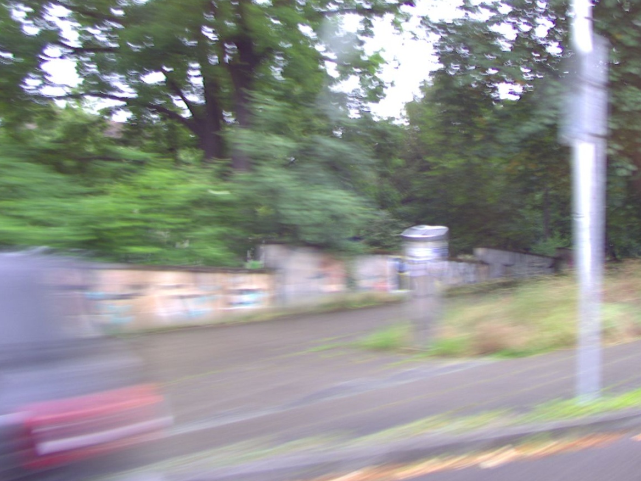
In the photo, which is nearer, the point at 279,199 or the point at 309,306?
the point at 279,199

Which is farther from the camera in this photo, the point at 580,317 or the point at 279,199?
the point at 279,199

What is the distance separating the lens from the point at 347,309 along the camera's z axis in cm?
1300

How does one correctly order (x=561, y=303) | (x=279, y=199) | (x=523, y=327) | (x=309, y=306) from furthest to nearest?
1. (x=309, y=306)
2. (x=279, y=199)
3. (x=561, y=303)
4. (x=523, y=327)

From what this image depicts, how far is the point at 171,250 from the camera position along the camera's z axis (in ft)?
33.5

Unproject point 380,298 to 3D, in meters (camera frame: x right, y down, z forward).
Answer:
(1.66, 1.58, 15.19)

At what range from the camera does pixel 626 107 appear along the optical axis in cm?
1564

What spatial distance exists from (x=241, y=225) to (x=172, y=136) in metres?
16.4

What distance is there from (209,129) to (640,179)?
1675 centimetres

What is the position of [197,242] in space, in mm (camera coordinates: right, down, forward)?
(-2411, 42, 10621)

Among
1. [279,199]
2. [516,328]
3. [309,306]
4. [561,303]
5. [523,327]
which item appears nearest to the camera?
[516,328]

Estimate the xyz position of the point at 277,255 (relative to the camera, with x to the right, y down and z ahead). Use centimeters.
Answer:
(-95, 30, 1194)

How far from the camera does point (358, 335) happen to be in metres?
9.31

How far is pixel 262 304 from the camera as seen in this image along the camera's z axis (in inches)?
454

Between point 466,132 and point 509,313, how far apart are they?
14.9m

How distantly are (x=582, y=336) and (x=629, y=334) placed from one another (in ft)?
2.90

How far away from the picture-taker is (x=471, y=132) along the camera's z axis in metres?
24.3

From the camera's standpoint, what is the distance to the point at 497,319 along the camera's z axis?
7728 mm

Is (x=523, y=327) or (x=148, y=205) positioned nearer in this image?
(x=523, y=327)

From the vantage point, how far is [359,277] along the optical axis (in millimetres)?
14342

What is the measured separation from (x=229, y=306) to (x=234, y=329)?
1071 millimetres

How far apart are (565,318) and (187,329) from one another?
6.17m

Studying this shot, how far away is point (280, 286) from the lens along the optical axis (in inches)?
471
